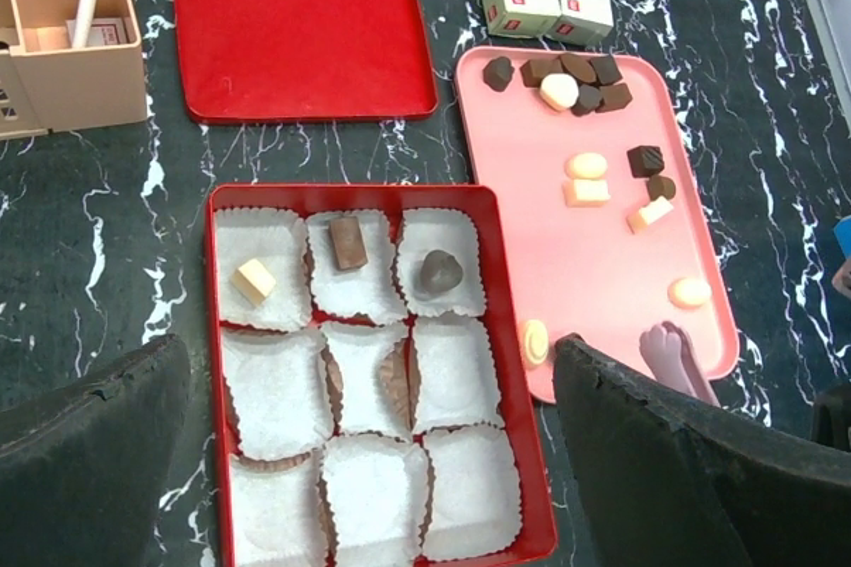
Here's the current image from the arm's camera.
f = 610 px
1. Suppose the planner mirrors the frame horizontally. Which side, right or left, holds the pink tray at column 591, row 272?
1. right 2. left
2
2. Swinging the camera left or right would put the pink tray at column 591, row 272 farther from the centre of view. Which is it?
1. left 2. right
1
